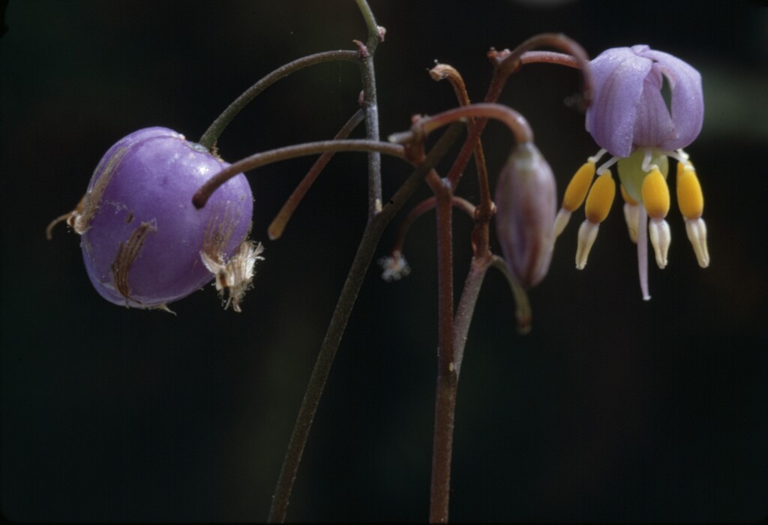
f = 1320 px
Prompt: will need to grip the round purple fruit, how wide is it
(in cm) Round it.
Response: 1 cm.

